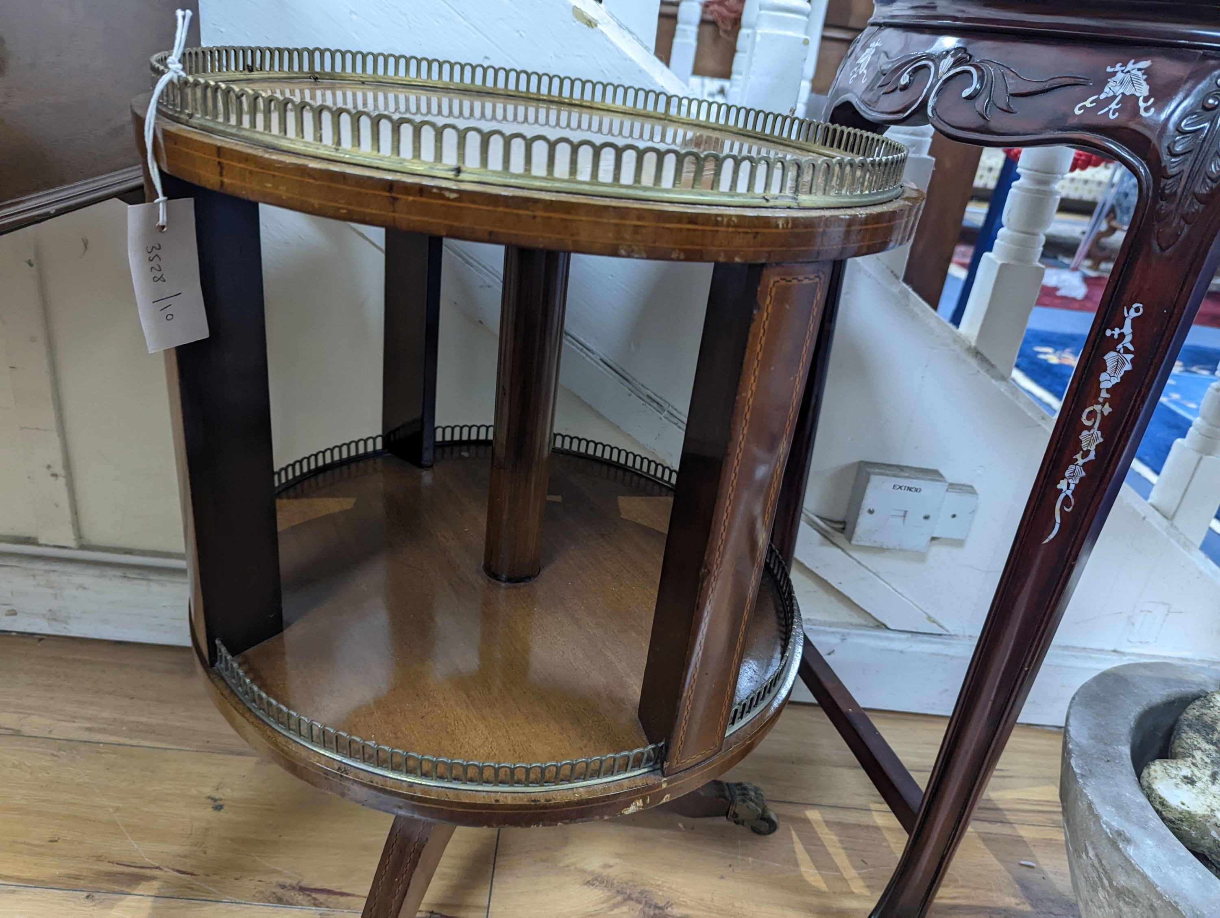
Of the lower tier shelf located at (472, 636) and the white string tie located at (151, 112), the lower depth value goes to the white string tie.
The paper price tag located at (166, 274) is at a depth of 666 mm.
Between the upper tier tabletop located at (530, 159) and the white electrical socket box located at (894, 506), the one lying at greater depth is the white electrical socket box.
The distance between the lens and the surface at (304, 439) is 1245 mm.
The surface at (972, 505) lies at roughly 1253 mm from the camera.
